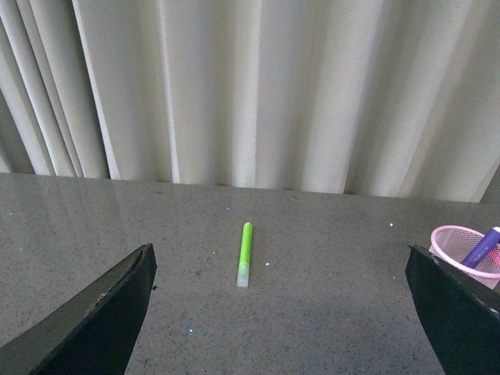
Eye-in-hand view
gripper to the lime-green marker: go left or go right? left
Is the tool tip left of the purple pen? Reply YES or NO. YES.
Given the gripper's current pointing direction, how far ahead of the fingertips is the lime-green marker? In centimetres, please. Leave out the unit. 26.1
